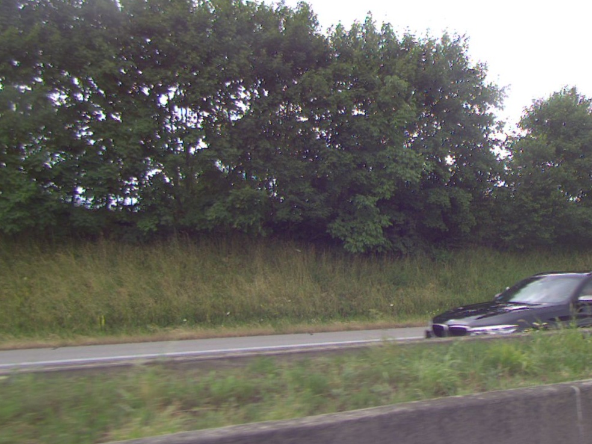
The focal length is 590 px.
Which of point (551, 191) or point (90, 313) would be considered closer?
point (90, 313)

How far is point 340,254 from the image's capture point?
24015 millimetres

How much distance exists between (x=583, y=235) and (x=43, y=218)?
2879 cm

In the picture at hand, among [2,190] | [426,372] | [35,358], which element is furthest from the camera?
[2,190]

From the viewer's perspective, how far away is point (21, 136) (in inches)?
758

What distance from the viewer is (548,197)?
2769 cm

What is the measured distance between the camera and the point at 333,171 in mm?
23664

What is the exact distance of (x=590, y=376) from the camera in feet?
10.1

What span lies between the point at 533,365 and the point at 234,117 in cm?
1969

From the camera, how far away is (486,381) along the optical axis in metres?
3.24

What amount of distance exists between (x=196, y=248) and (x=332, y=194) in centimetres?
684

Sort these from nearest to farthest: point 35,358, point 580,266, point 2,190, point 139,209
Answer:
point 35,358 < point 2,190 < point 139,209 < point 580,266

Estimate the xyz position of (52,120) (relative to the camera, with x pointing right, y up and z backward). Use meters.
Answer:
(-7.51, 3.03, -19.72)

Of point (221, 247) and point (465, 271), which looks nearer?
point (221, 247)

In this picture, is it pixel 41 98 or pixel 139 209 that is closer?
pixel 41 98

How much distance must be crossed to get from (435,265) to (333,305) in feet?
23.1

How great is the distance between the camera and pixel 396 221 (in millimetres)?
25556

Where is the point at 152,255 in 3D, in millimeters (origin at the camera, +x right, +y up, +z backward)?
(-4994, -1157, -21604)

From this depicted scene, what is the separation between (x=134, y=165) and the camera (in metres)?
20.6

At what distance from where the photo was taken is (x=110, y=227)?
72.0 ft

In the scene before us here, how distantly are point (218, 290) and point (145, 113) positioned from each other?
20.9 feet

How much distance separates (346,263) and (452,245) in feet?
22.8

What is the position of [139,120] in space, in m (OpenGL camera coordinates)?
(-5.06, 3.19, -20.46)
